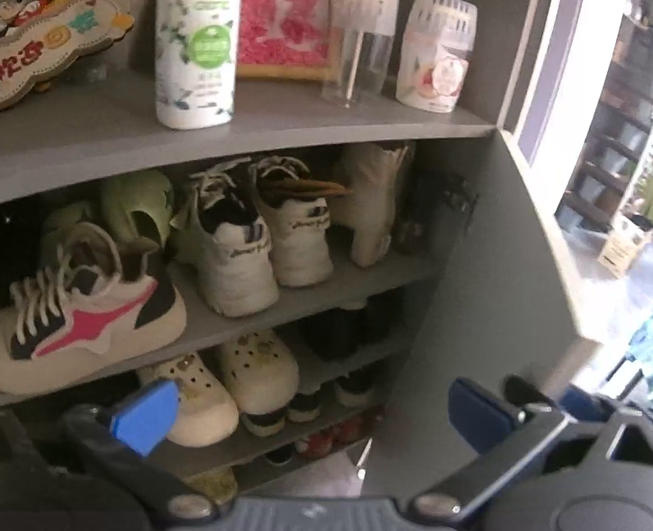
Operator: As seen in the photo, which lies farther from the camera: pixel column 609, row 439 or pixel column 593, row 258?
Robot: Pixel column 593, row 258
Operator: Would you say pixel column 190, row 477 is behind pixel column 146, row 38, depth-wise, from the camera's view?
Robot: Yes
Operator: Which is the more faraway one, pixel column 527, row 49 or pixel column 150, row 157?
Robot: Pixel column 527, row 49
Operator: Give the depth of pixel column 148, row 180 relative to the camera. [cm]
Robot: About 45.4 cm
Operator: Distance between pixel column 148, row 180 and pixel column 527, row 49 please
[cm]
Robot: About 47.8 cm
